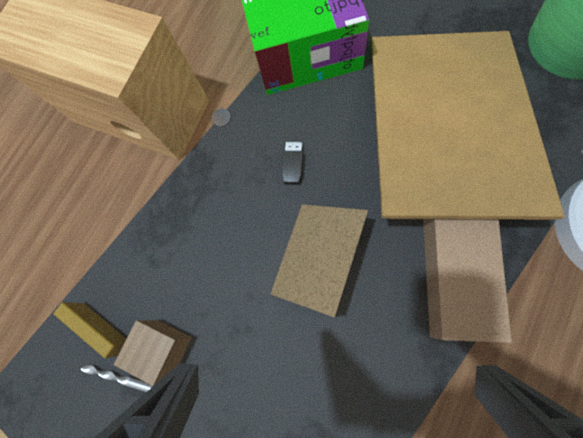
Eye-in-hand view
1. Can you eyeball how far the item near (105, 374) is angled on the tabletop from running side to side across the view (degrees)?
14
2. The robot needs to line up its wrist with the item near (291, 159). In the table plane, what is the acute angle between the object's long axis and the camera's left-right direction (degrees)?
86
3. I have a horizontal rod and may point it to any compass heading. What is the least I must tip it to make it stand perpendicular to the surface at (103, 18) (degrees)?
90
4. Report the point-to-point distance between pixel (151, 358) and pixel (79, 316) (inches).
2.8
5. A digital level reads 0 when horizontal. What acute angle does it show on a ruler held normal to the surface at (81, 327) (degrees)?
89
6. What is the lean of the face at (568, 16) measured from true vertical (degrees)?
3
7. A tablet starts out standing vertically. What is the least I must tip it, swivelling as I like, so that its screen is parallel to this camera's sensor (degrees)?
75
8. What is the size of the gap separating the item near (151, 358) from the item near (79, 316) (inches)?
0.4
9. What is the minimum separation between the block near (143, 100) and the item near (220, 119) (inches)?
0.4
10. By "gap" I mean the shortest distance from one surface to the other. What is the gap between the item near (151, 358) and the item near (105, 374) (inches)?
0.3
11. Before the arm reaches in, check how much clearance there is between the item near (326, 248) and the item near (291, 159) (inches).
0.7
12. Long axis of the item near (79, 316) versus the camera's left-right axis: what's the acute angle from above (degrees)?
35
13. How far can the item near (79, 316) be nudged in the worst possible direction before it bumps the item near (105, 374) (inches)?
0.5
